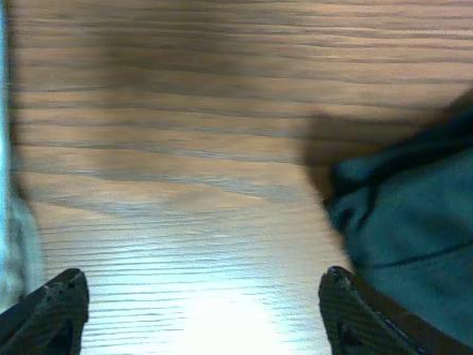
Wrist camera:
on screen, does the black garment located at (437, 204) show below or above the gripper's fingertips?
Above
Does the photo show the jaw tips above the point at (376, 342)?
Yes
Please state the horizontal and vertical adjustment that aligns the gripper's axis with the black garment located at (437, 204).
134 mm to the right, 37 mm down
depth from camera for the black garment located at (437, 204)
Approximately 199 mm
